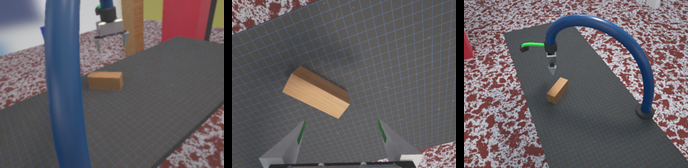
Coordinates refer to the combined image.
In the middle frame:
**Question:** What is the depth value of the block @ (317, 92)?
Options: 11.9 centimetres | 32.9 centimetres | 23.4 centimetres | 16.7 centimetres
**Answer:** 23.4 centimetres

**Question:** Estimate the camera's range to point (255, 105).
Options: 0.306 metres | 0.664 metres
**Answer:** 0.306 metres

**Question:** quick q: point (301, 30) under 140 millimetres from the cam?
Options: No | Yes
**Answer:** No

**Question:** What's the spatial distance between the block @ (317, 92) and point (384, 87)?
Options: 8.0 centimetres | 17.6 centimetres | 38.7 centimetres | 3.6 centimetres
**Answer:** 17.6 centimetres

